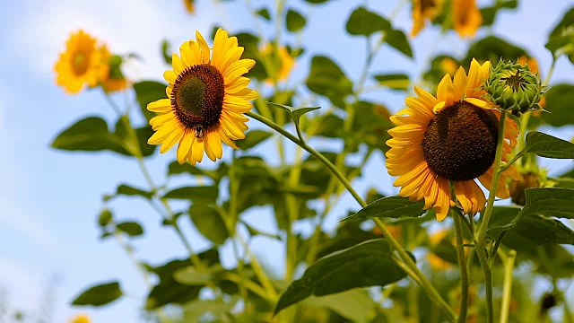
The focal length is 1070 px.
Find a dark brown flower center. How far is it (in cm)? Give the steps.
Position in the image: (461, 142)
Edges: (439, 175), (483, 109)
Apparent size = √((483 - 439)² + (175 - 109)²) = 79 px
Real size ≈ 6.9 cm
Depth = focal length · real size / apparent size = 1070 · 6.9 / 79 = 93.5 cm
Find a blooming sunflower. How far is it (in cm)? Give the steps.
Position in the image: (450, 144)
Edges: (438, 219), (473, 59)
Apparent size = √((473 - 438)² + (219 - 59)²) = 164 px
Real size ≈ 14.4 cm
Depth = focal length · real size / apparent size = 1070 · 14.4 / 164 = 94.0 cm
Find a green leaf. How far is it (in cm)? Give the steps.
Position in the image: (344, 273)
Edges: (279, 299), (391, 257)
Apparent size = √((391 - 279)² + (299 - 257)²) = 120 px
Real size ≈ 12.0 cm
Depth = focal length · real size / apparent size = 1070 · 12.0 / 120 = 107.0 cm
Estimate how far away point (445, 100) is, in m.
0.94
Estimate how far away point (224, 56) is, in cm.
95.7
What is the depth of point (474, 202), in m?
0.95
